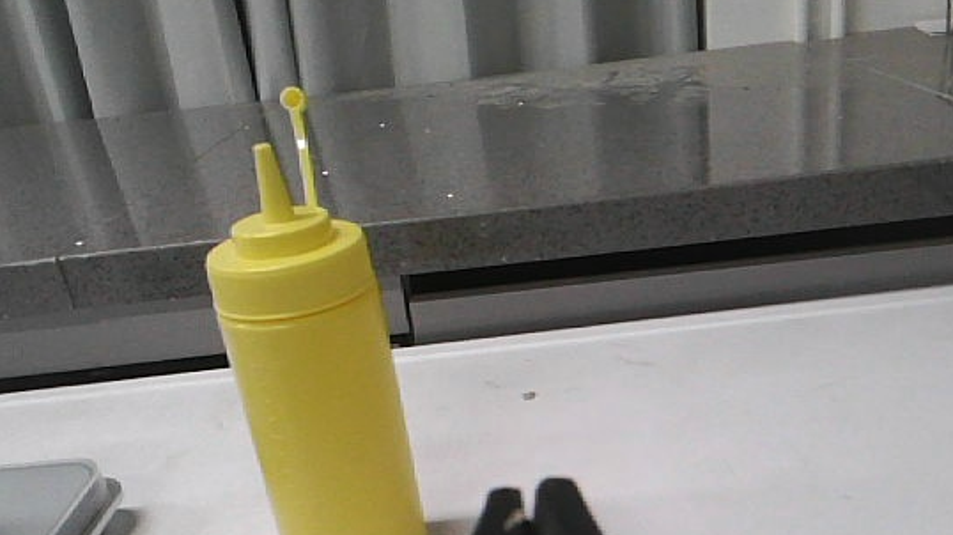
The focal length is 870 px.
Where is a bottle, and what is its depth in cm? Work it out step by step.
Pixel: (296, 296)
Endpoints: (242, 397), (389, 358)
Apparent size = √((389 - 242)² + (397 - 358)²) = 152 px
True size ≈ 5.8 cm
Distance = focal length · true size / apparent size = 870 · 5.8 / 152 = 33.2 cm
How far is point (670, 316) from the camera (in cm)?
62.9
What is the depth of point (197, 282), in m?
0.597
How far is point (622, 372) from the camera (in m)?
0.553
